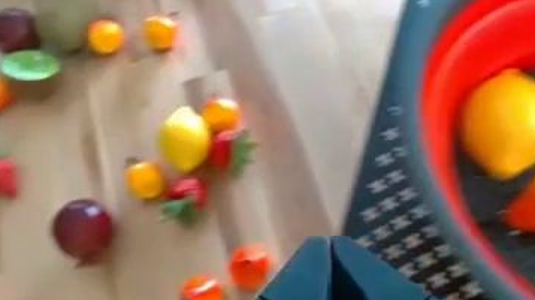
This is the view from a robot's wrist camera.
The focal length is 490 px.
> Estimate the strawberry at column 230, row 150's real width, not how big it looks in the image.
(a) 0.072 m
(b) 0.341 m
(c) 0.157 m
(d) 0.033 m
d
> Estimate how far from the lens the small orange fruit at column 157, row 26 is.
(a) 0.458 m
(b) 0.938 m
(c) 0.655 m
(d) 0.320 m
a
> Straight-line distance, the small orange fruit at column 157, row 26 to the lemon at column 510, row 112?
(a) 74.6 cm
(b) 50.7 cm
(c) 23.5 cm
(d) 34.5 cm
d
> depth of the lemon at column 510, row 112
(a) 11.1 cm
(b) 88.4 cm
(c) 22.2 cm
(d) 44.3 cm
c
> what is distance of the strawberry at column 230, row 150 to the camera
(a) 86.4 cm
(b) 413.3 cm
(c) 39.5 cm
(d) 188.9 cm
c
